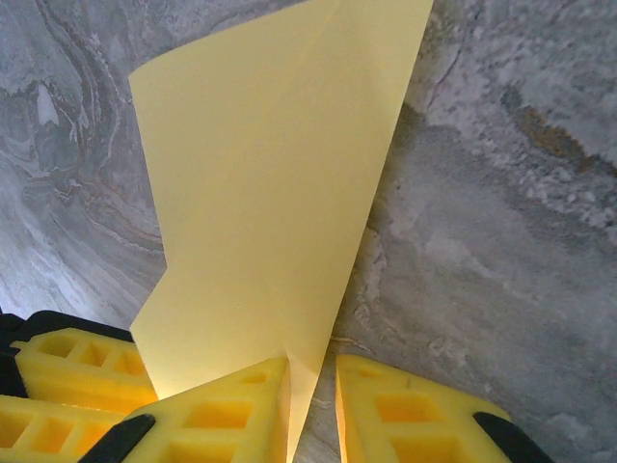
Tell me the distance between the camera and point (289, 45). 8.2 cm.
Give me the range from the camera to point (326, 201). 8.4 cm.
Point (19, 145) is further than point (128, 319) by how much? 3.5 cm.
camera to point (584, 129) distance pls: 5.6 cm.
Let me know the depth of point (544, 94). 5.8 cm.
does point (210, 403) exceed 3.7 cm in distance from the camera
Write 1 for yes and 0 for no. 1
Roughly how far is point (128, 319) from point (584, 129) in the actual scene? 16.9 cm.
